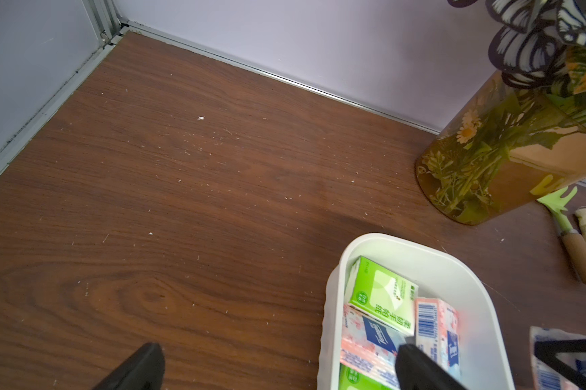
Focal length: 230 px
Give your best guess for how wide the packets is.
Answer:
69 mm
